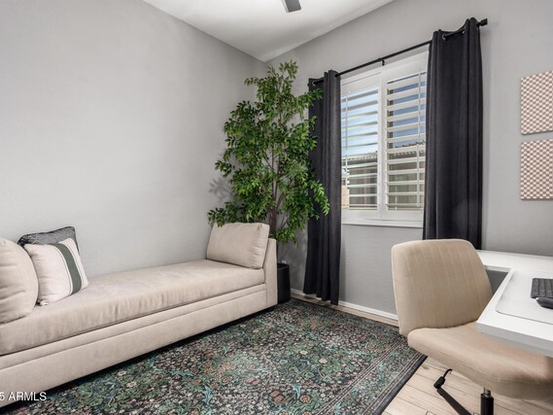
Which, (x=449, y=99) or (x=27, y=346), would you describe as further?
(x=449, y=99)

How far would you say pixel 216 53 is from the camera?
332 centimetres

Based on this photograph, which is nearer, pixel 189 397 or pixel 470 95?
pixel 189 397

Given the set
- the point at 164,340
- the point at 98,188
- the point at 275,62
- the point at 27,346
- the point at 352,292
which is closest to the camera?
the point at 27,346

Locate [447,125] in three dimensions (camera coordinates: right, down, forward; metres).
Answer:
(1.31, -0.63, 2.20)

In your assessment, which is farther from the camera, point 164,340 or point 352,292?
point 352,292

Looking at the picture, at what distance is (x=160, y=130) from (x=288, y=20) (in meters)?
1.66

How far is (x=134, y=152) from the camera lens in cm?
270

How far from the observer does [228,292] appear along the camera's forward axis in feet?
8.05

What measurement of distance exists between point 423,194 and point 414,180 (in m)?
0.15

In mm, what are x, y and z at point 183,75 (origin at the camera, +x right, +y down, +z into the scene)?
(-943, -1345, 3038)

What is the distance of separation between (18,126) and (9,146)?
5.9 inches

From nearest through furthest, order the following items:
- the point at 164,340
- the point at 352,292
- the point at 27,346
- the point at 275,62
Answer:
1. the point at 27,346
2. the point at 164,340
3. the point at 352,292
4. the point at 275,62

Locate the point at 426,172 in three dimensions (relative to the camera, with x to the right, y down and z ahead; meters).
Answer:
(1.22, -0.28, 2.33)

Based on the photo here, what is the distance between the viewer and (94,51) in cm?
245

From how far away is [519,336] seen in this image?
0.71 meters

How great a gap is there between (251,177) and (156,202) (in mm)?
929

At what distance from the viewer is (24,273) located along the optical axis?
1593mm

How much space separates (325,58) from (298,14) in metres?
0.53

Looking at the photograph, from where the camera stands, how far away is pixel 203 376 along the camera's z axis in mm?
1774

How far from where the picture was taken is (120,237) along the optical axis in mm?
2613

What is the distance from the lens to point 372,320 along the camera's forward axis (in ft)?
8.55

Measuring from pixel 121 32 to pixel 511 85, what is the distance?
10.2 ft
